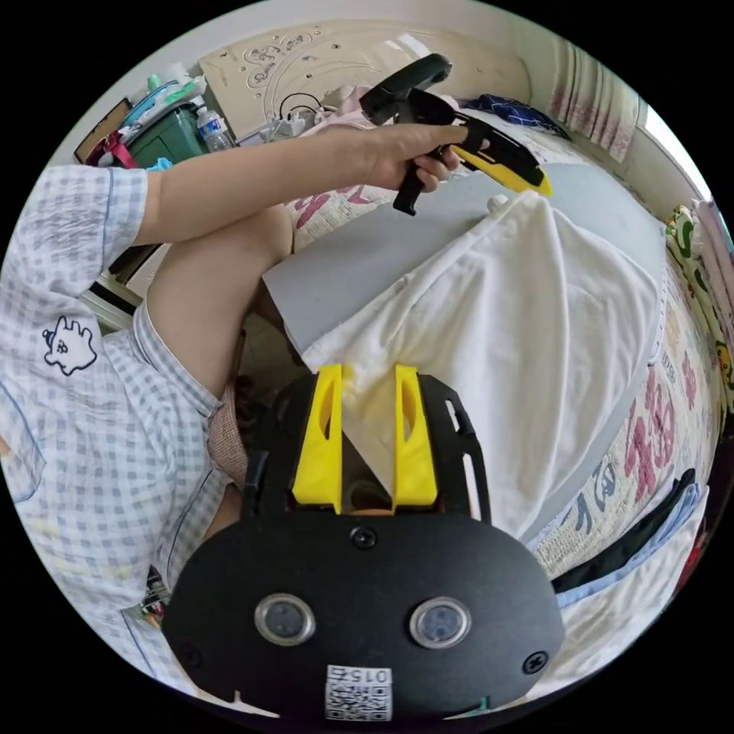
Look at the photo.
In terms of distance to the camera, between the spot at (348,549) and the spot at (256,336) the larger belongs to the spot at (256,336).
